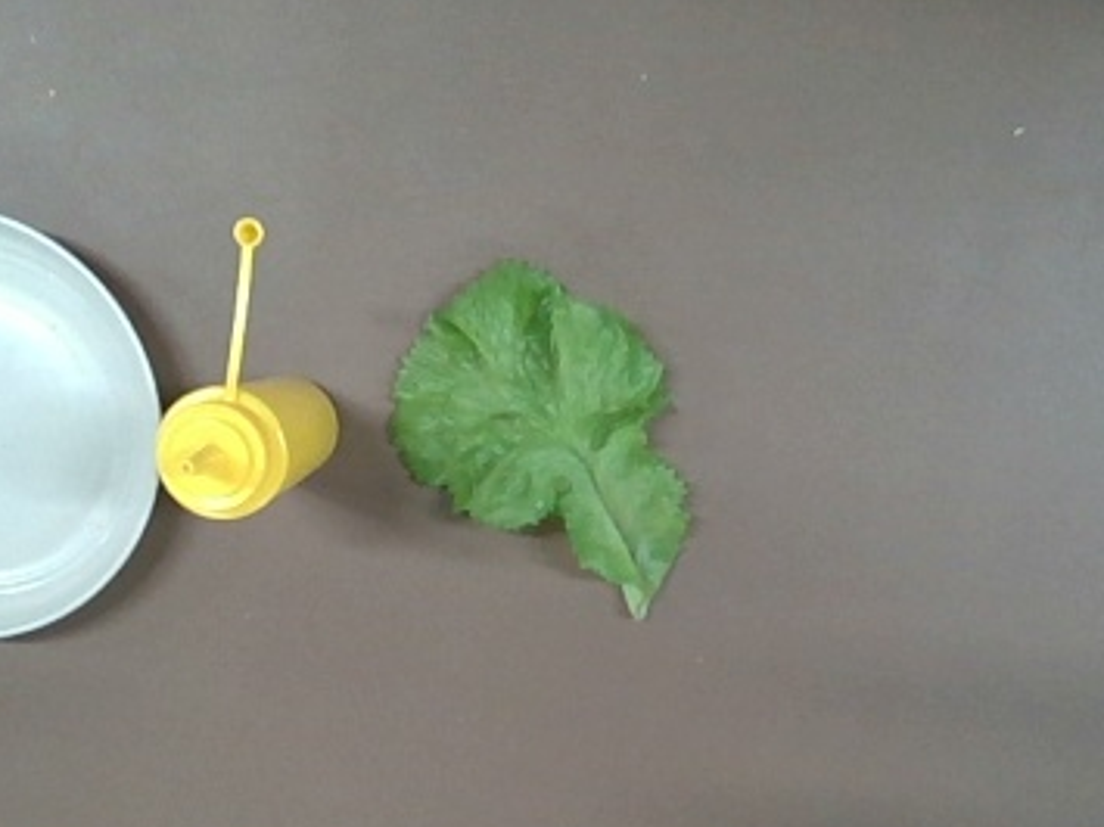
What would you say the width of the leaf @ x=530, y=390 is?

14.3 cm

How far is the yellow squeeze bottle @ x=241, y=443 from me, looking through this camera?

41.5 cm

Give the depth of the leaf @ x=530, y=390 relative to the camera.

54.7 cm

